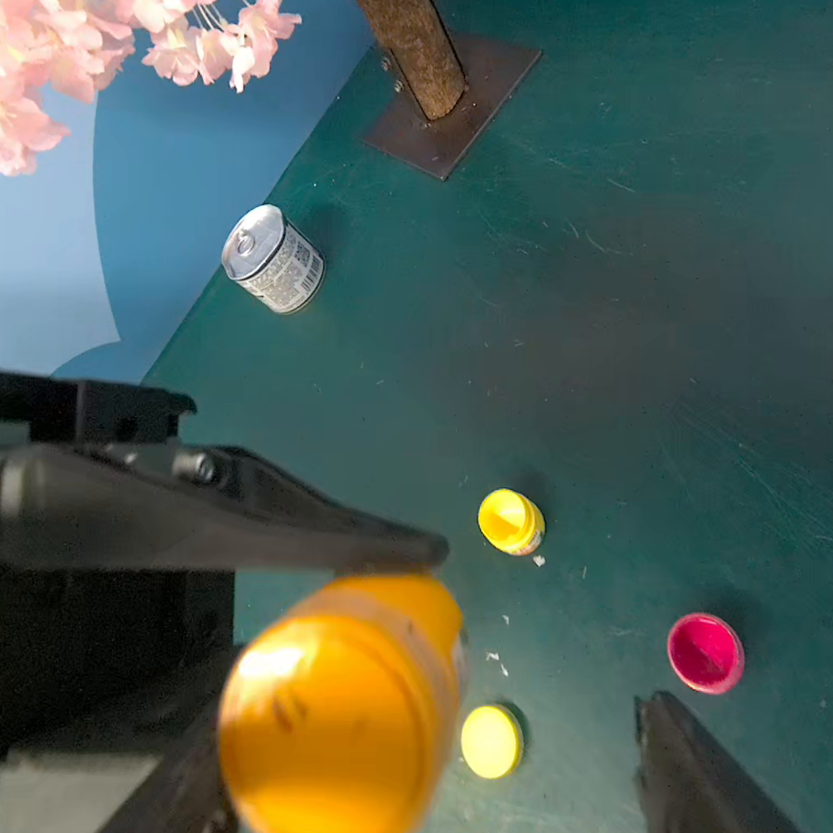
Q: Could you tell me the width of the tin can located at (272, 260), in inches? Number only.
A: 3.8
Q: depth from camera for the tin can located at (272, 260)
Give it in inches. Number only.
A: 20.2
